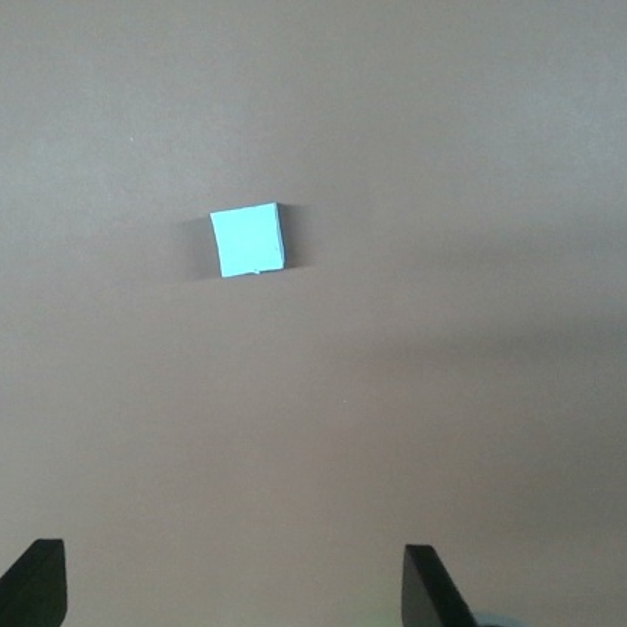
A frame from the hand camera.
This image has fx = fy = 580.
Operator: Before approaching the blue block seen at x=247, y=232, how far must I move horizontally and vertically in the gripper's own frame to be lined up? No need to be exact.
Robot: 1 cm to the left / 15 cm up
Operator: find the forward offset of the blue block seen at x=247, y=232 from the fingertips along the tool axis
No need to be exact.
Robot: 40 cm
